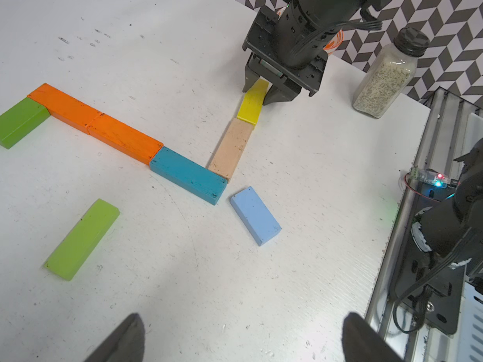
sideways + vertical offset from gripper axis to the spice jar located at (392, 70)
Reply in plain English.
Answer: To center the spice jar located at (392, 70) on the tool axis, the gripper moves 21.5 centimetres to the right and 4.3 centimetres up.
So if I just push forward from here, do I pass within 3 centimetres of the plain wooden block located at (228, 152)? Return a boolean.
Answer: false
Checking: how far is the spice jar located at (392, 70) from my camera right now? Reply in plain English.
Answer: Measured from the camera, the spice jar located at (392, 70) is 35.2 centimetres away.
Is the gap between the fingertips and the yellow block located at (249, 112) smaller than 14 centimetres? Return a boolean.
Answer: false
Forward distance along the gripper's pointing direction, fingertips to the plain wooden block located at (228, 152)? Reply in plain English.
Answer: Looking down the gripper's axis, the fingertips are behind the plain wooden block located at (228, 152) by 24.6 centimetres.
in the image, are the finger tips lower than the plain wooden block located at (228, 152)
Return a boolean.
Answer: True.
